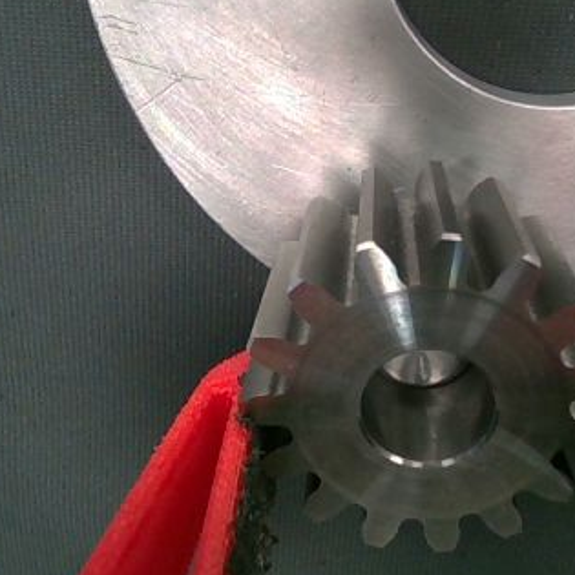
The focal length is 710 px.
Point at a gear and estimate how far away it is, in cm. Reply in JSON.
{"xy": [397, 424], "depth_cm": 8.2}
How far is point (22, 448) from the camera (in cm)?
13.9
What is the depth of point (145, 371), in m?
0.13
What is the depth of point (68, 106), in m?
0.11
